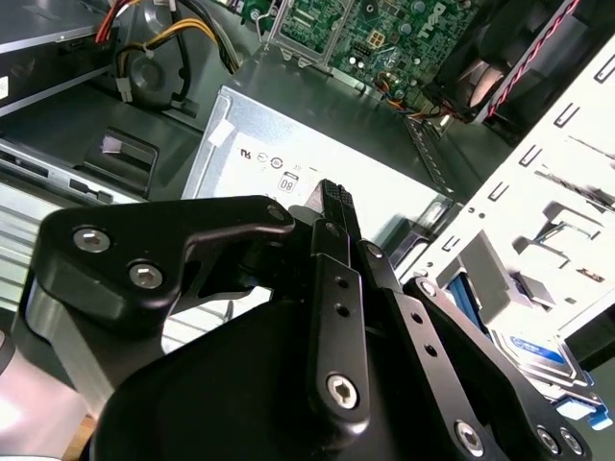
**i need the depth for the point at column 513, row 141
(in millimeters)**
The depth is 186 millimeters.

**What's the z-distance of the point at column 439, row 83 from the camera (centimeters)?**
It's roughly 24.7 centimeters from the lens.

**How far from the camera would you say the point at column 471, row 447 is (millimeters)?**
It's roughly 62 millimeters from the lens.

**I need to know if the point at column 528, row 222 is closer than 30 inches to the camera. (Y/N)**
Y.

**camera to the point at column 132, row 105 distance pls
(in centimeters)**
The camera is 33.4 centimeters from the point at column 132, row 105.

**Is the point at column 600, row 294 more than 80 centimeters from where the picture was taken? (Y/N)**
N.

